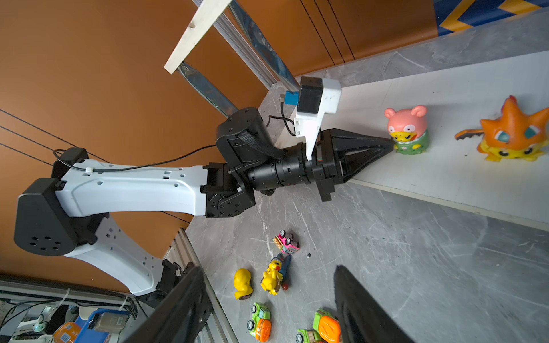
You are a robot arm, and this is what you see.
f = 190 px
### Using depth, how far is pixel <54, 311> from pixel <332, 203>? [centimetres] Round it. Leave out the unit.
141

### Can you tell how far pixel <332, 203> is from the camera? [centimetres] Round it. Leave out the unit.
39

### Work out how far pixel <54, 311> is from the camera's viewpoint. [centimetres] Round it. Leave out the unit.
92

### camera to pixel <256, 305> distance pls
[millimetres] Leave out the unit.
357

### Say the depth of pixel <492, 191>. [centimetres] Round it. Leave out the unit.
20

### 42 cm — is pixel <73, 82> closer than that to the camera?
no

